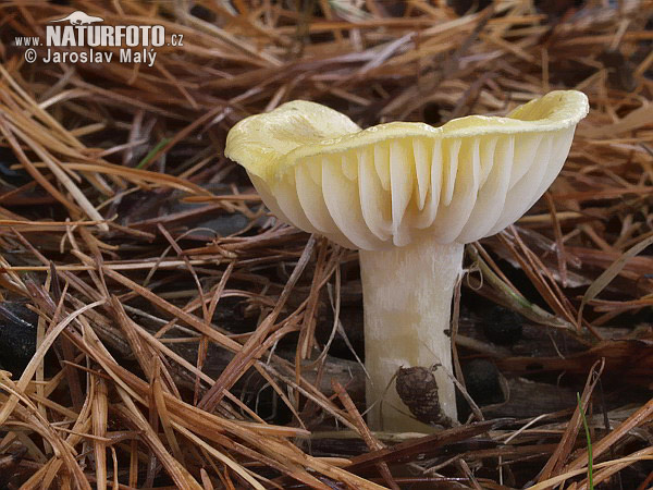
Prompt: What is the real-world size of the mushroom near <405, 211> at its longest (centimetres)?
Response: 5.2 centimetres

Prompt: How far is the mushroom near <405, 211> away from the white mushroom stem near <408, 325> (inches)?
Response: 0.7 inches

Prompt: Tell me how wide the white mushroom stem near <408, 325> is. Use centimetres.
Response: 1.2 centimetres

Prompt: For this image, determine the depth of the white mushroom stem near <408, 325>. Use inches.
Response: 5.5 inches

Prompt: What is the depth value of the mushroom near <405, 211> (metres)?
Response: 0.131 metres

